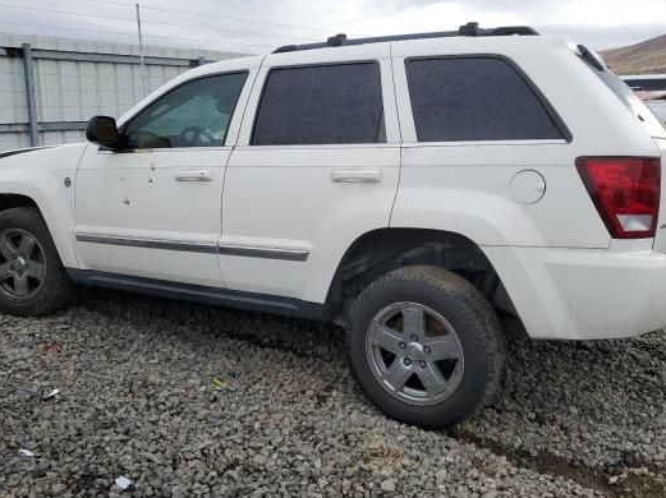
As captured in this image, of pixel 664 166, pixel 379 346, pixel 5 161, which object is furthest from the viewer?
pixel 5 161

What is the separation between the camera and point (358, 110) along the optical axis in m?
3.23

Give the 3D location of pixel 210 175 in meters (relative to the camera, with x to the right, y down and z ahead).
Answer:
(-0.70, -0.42, 3.53)

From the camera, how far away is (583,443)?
3020 mm

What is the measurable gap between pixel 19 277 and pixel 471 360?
333 centimetres

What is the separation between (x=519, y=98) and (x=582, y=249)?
747 mm

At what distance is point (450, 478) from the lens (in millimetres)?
2696

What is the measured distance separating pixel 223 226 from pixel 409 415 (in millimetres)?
1447

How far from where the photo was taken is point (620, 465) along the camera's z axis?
9.33 ft

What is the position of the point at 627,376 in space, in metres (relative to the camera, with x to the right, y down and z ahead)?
(1.76, 0.76, 3.72)

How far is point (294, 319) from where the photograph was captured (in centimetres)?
455

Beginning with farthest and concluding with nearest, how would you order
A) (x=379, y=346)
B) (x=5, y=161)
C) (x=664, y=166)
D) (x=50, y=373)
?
(x=5, y=161) > (x=50, y=373) > (x=379, y=346) > (x=664, y=166)

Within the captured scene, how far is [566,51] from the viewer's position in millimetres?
2828

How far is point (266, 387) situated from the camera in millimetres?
3560

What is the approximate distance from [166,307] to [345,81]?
2443 millimetres

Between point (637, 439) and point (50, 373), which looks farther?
point (50, 373)

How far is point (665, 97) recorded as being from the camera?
4979 millimetres

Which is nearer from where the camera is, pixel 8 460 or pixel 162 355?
pixel 8 460

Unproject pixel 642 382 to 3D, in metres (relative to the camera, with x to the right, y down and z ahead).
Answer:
(1.81, 0.78, 3.65)

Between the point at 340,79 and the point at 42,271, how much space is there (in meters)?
2.61

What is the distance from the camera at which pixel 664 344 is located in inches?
164

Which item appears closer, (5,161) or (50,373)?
(50,373)

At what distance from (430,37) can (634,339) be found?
253 centimetres
